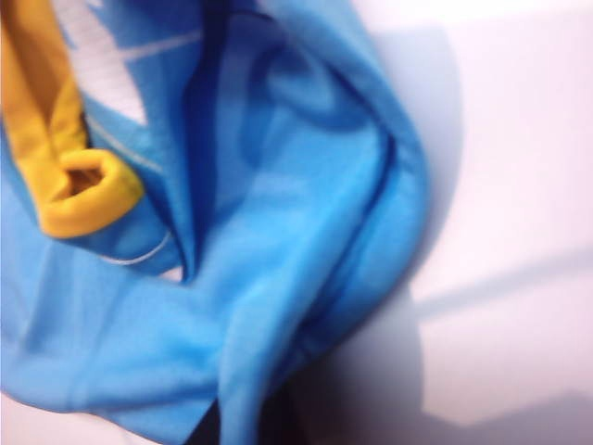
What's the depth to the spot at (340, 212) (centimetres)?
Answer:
approximately 8.2 cm
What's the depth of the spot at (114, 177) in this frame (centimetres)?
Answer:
approximately 9.8 cm
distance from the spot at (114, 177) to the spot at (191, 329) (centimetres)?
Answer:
approximately 4.3 cm
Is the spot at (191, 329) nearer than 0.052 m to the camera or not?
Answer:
no
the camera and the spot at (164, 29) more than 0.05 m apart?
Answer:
yes
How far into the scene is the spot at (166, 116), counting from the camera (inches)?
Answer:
approximately 3.7 in
